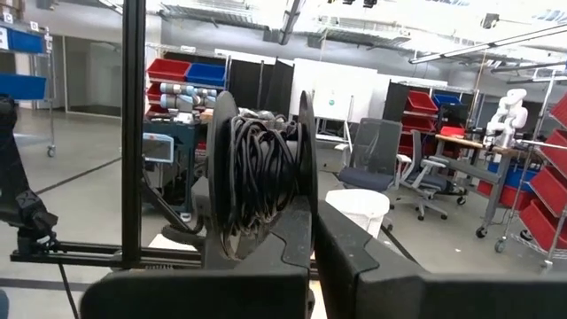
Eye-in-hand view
1. How far does the camera sit from pixel (347, 74)? Roughly is fine.
Depth: 16 feet.
2. Which is nearer in depth, pixel (502, 134) or pixel (468, 60)?
It looks like pixel (502, 134) is nearer.
3. Is pixel (408, 200) less than 6 feet away from where the picture was taken? Return a boolean.
False
